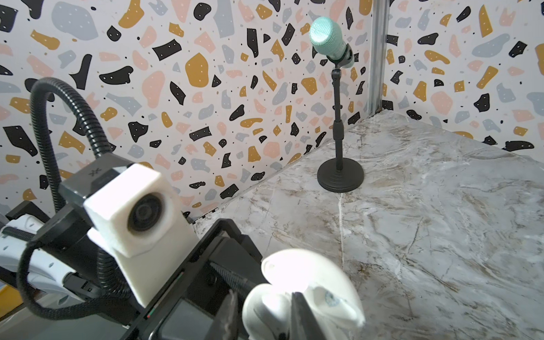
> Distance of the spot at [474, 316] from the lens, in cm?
Looks like 34.1 cm.
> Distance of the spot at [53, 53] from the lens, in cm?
Looks like 39.4 cm.
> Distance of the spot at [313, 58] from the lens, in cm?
Looks like 65.8 cm.
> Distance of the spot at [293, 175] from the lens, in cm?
Looks like 65.0 cm.
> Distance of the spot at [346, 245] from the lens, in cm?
Looks like 46.1 cm.
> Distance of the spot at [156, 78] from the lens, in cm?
Looks like 48.8 cm.
